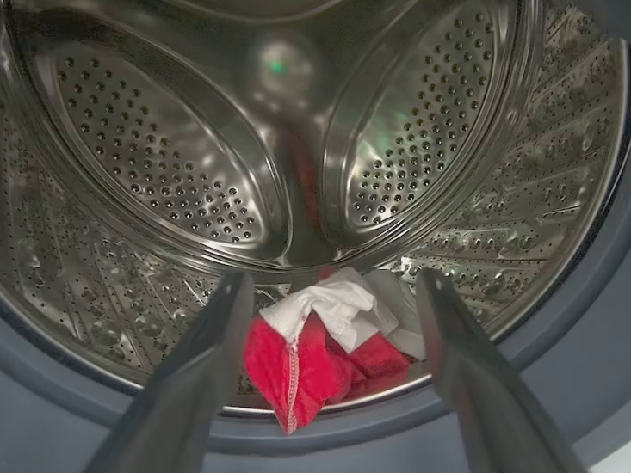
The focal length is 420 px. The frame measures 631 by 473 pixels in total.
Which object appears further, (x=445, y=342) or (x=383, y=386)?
(x=383, y=386)

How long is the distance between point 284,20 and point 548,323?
349 mm

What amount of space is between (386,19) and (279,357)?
33.4cm

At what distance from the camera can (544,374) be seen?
0.214m

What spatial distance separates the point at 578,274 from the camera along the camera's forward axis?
0.700 feet

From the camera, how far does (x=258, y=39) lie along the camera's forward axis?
0.412 meters

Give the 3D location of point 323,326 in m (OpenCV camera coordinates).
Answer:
(0.005, 0.057, 0.258)

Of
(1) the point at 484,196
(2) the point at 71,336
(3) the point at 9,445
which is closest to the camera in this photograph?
(3) the point at 9,445

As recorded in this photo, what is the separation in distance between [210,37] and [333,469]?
1.254 feet

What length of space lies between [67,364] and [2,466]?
67 mm

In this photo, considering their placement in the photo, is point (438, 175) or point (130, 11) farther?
point (438, 175)

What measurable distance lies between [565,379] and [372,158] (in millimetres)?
328

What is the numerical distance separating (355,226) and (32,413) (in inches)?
14.86

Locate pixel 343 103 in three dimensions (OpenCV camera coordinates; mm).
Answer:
(29, -139, 447)

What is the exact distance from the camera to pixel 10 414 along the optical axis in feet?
0.592

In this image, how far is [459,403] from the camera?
76 mm

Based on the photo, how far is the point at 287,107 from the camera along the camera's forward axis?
448 millimetres

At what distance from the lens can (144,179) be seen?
1.484ft

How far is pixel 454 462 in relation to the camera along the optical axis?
22.8 centimetres

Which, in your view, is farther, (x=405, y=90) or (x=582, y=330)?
(x=405, y=90)

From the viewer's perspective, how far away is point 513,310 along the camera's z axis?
0.832ft

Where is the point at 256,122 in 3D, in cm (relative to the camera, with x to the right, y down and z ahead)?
(-6.2, -12.0, 45.4)

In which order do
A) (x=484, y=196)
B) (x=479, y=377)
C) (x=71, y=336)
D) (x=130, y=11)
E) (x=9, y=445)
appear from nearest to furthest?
(x=479, y=377), (x=9, y=445), (x=71, y=336), (x=130, y=11), (x=484, y=196)
